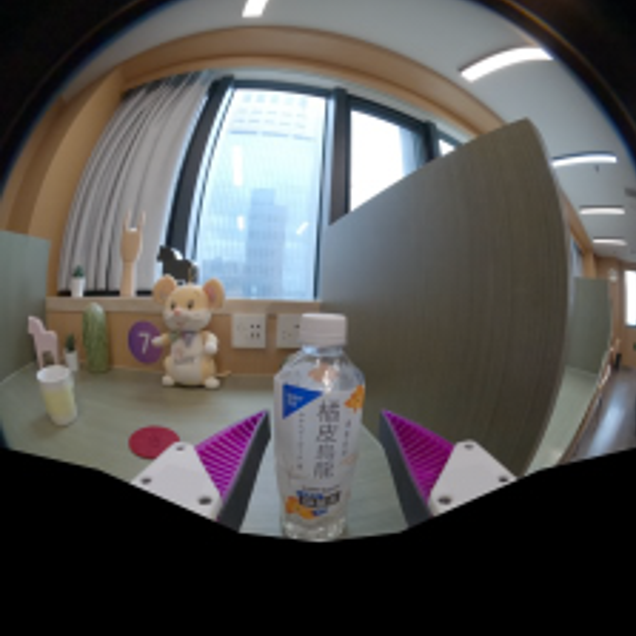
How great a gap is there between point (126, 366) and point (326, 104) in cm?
183.8

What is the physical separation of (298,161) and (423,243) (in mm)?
1304

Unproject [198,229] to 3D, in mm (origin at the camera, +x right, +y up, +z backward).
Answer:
(-621, 456, -1128)

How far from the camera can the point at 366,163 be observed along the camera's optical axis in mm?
1310

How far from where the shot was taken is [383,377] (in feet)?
1.178

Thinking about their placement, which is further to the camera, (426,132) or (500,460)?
(426,132)

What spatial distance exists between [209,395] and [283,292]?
88.9 centimetres

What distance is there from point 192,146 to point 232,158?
0.255m

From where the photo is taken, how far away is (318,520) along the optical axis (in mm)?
154

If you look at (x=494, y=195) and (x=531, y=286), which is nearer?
(x=531, y=286)

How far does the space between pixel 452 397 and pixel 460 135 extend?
2.105 m

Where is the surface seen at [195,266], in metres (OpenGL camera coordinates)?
(-0.357, 0.149, -0.654)

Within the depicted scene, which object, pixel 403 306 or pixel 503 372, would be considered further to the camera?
pixel 403 306

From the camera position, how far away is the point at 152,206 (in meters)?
0.796

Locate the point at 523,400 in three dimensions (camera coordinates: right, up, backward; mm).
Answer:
(160, -65, -134)

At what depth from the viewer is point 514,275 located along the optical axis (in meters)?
0.148

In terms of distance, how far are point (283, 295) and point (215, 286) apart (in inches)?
31.66

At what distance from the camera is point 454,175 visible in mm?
195

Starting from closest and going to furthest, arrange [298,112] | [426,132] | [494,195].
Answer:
[494,195], [298,112], [426,132]

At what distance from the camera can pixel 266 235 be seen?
125.3 cm

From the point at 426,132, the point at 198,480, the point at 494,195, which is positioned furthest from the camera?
the point at 426,132

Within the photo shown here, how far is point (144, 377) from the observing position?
1.685 ft

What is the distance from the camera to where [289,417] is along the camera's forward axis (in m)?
0.149
